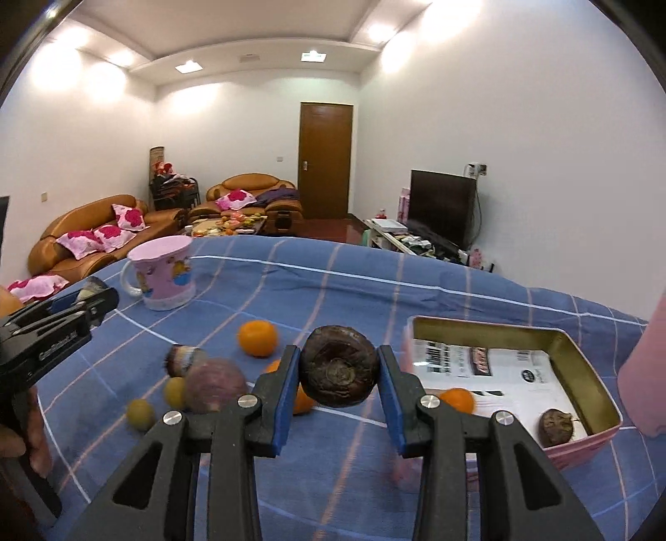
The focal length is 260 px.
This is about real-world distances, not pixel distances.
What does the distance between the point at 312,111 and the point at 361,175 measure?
56.25 inches

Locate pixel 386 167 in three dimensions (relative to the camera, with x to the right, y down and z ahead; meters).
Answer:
(0.622, -1.445, 2.844)

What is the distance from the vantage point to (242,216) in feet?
6.387

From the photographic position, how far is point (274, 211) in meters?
3.127

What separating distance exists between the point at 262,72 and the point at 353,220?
125.98 inches

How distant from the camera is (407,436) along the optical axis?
2.47 inches

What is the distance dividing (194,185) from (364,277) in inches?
165.57

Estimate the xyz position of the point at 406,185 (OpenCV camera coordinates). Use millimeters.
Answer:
(725, -1026, 2387)

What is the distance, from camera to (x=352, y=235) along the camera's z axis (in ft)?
11.884

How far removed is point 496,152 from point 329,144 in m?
3.321

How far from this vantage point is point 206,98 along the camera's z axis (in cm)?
303.3

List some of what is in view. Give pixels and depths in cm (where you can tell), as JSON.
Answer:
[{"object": "pink mug", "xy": [162, 274], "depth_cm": 27.9}, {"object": "orange", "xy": [257, 338], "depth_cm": 23.1}, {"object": "open pink tin", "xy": [600, 434]}, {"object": "dark brown round fruit", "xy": [339, 366], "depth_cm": 10.4}, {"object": "blurred purple round fruit", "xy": [214, 384], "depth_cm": 15.1}]

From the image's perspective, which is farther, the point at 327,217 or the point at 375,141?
the point at 327,217

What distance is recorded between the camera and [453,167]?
162.2cm

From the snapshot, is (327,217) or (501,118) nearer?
(501,118)

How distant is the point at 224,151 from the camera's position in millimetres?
3526

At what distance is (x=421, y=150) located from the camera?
2013mm

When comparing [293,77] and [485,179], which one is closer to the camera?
[485,179]
